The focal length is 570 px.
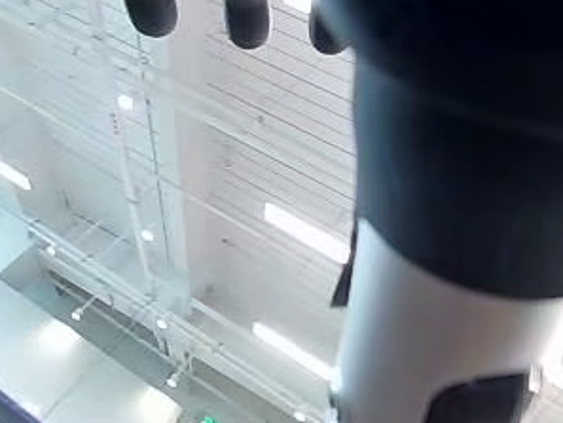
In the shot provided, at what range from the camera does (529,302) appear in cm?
6.1

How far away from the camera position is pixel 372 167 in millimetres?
59

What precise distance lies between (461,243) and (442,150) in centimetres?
1.1

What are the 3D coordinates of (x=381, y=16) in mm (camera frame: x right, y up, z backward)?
(9, 17, -49)

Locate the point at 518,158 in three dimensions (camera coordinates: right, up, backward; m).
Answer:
(0.021, 0.005, -0.050)

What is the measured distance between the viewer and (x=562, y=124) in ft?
0.150

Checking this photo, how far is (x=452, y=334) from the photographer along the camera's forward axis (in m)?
0.064

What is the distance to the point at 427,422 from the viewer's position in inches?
2.85

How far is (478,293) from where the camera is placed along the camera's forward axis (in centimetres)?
6.0

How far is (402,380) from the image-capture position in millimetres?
69

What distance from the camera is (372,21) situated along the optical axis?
0.050 m

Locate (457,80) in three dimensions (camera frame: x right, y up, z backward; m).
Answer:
(0.015, 0.011, -0.046)

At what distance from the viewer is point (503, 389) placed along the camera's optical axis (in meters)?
0.064
